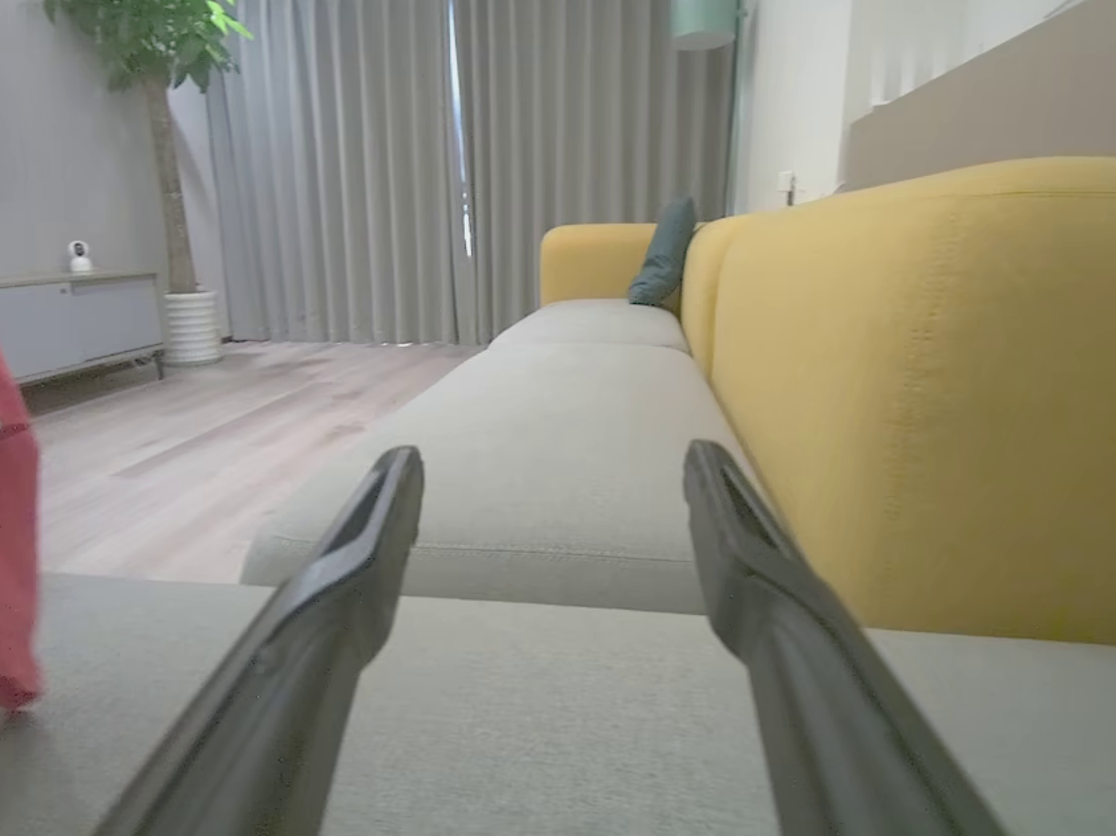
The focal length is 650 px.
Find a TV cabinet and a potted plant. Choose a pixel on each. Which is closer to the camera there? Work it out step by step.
TV cabinet: pixel (60, 320), depth ≈ 245.4 cm
Potted plant: pixel (154, 16), depth ≈ 289.0 cm
Compare the depths: 245.4 < 289.0
Closer to the camera: TV cabinet
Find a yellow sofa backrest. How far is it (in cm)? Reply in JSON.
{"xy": [1008, 385], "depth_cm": 46.0}
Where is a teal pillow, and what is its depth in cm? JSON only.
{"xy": [670, 246], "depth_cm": 236.9}
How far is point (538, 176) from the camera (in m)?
3.689
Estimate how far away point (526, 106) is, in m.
3.604
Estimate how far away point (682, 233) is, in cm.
235.0
